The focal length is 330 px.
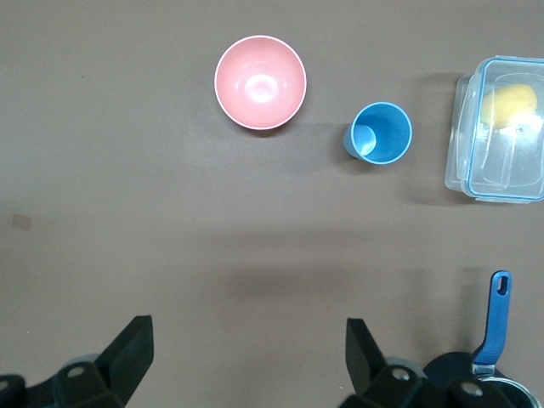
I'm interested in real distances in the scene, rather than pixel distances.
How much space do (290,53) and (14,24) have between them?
441 mm

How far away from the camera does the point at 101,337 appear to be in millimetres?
570

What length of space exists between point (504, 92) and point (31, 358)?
0.891m

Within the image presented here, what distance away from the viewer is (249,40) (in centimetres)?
47.9

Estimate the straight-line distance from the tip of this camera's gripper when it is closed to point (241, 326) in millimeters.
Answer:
440

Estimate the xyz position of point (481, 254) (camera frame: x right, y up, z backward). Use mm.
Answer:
(362, -86, -570)

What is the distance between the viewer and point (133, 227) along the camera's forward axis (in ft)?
1.812

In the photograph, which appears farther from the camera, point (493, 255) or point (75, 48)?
point (493, 255)

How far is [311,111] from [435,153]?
0.221 meters

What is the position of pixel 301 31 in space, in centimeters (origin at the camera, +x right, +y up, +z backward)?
(4.4, 28.0, -52.8)

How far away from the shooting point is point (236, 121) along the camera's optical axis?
492mm

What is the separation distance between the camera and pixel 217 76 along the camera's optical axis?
1.599 feet

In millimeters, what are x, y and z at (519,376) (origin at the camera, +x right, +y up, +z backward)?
(446, -312, -593)

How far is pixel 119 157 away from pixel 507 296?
2.089ft

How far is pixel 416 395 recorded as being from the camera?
0.095 metres

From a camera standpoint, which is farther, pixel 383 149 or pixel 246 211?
pixel 246 211

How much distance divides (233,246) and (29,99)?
0.409m

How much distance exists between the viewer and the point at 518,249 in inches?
22.46

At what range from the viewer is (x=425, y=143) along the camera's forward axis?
550 millimetres

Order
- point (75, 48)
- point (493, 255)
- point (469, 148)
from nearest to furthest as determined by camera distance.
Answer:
point (469, 148)
point (75, 48)
point (493, 255)

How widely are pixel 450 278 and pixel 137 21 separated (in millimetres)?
678

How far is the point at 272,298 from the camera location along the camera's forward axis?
0.570 m

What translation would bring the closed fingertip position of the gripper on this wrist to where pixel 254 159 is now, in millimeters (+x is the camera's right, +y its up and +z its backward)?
(-22, 136, -382)

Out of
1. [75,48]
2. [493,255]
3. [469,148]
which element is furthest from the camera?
[493,255]

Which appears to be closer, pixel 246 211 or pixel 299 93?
pixel 299 93

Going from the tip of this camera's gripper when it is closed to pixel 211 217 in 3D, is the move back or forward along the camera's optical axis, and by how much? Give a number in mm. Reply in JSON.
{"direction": "forward", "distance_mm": 390}

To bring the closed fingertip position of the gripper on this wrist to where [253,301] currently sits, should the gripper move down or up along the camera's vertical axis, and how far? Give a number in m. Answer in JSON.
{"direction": "down", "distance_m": 0.107}
